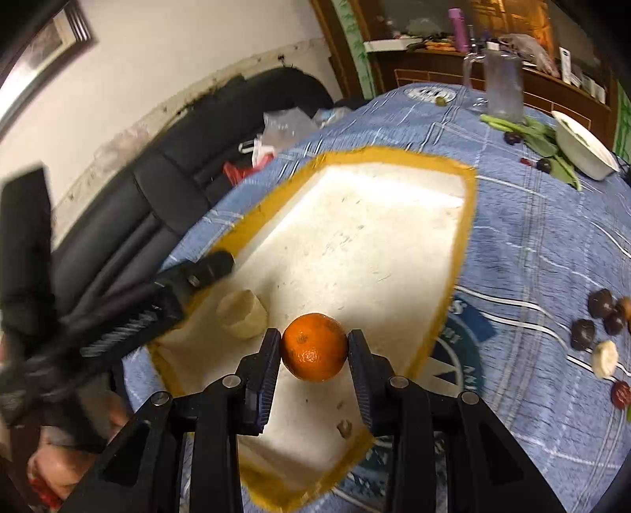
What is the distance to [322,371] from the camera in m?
0.107

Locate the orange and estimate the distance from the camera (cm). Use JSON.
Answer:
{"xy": [314, 347], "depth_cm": 10.8}

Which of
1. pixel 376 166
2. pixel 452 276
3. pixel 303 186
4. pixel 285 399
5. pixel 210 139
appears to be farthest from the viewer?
pixel 210 139

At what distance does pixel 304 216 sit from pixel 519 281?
224 millimetres

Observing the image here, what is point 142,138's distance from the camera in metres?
0.699

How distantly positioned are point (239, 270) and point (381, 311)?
147 mm

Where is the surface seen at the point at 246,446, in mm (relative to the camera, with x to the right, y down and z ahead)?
(-46, 123, 134)

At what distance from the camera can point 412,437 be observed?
0.165 ft

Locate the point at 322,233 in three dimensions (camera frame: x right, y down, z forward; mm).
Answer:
(10, -39, 239)

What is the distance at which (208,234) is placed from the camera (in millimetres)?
284

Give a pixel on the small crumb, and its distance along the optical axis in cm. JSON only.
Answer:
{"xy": [344, 427], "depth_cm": 13.0}

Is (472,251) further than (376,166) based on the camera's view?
No

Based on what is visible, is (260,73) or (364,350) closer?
(364,350)

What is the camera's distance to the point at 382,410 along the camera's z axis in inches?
2.60

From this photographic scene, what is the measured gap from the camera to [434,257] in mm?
184

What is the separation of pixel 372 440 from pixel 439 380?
0.071 m

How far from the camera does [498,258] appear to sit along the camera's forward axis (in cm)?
16.0

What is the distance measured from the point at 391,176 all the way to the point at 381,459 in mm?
260

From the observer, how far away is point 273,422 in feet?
0.474
